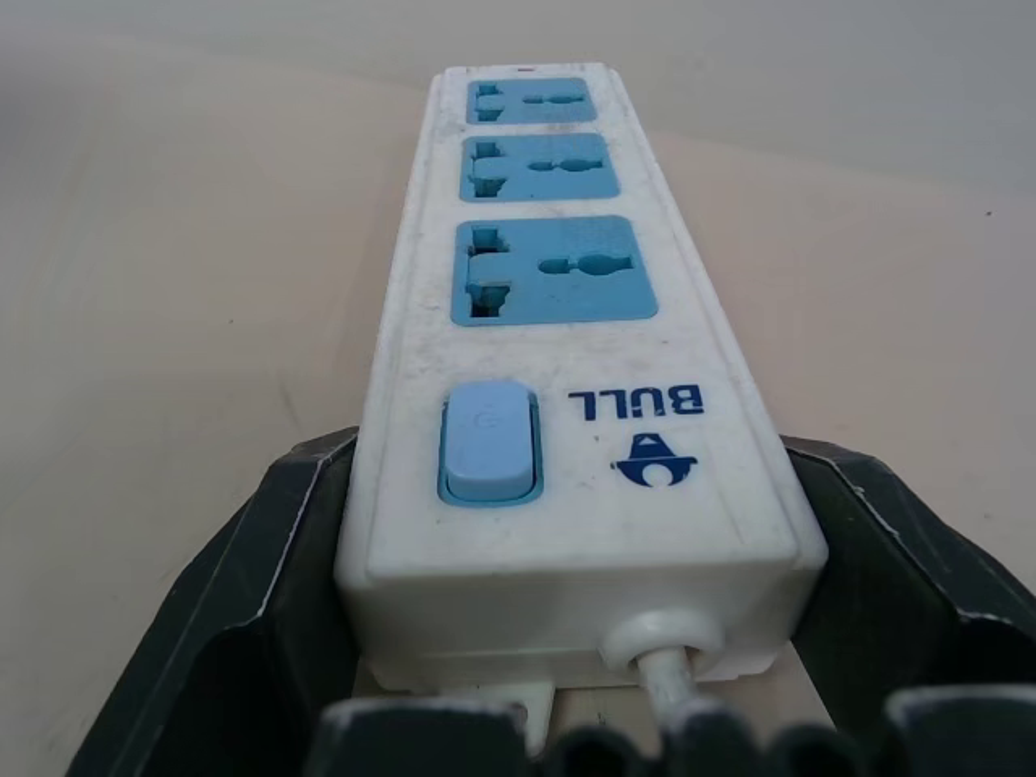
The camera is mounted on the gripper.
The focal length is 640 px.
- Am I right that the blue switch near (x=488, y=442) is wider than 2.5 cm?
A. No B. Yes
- A.
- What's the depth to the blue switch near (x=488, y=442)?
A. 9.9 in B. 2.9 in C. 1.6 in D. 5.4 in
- B.
